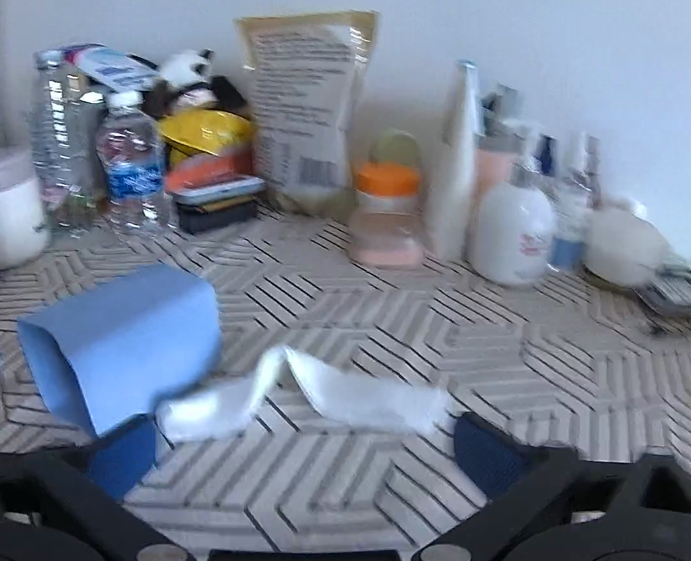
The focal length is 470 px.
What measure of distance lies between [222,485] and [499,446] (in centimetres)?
16.1

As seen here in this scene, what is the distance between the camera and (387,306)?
1.235 ft

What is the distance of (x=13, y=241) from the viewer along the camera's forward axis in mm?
407

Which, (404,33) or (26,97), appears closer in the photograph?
(404,33)

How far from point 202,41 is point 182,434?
59.9 centimetres

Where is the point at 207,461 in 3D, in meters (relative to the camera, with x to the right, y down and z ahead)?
(-0.072, 0.096, 0.235)

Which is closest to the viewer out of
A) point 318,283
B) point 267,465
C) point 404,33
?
point 267,465

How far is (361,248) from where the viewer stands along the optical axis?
43.1 cm

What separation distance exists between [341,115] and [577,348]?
303 mm

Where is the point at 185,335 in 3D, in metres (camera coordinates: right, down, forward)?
(-0.089, 0.030, 0.259)

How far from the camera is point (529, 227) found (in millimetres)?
384

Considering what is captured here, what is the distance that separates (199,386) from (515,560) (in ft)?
0.857

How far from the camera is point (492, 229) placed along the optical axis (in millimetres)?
404

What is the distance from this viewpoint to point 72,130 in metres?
0.450

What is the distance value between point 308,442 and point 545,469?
0.190 metres

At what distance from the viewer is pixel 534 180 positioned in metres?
0.387

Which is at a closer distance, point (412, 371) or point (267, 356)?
point (267, 356)

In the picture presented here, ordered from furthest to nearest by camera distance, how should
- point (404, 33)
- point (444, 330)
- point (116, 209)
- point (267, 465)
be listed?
1. point (404, 33)
2. point (116, 209)
3. point (444, 330)
4. point (267, 465)

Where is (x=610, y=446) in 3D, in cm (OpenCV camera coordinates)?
(16.2, 9.6, 24.7)

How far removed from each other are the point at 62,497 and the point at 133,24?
0.812 m

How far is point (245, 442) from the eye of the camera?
24.9cm

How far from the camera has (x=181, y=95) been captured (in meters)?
0.527

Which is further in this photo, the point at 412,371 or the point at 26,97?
the point at 26,97
